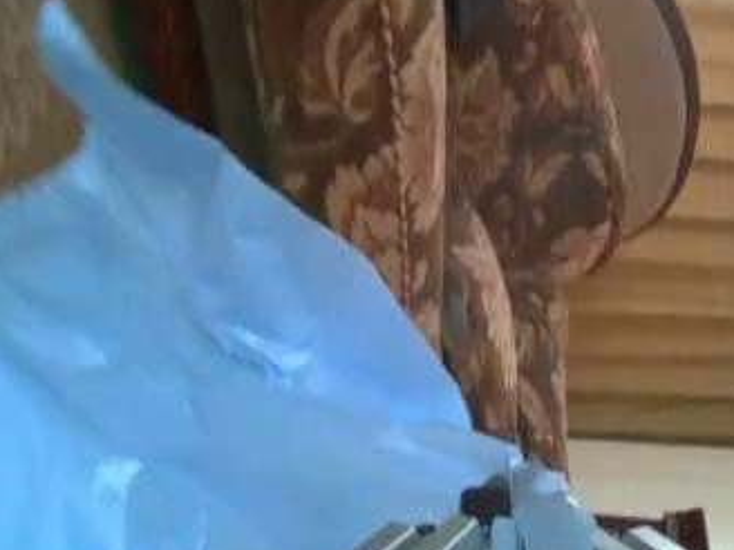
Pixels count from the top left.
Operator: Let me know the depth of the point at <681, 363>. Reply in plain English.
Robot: From the lens, the point at <681, 363> is about 3.25 metres away.
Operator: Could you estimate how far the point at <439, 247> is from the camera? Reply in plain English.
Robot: Relative to the camera, the point at <439, 247> sits at a depth of 1.15 metres.
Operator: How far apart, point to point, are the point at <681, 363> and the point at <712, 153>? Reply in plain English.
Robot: The direct distance between the point at <681, 363> and the point at <712, 153> works out to 0.90 metres.
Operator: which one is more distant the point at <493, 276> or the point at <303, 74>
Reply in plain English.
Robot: Between the point at <493, 276> and the point at <303, 74>, the object deeper in the scene is the point at <493, 276>.
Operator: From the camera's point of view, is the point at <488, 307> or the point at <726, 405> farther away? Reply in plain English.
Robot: For the point at <726, 405> versus the point at <488, 307>, the deeper object is the point at <726, 405>.
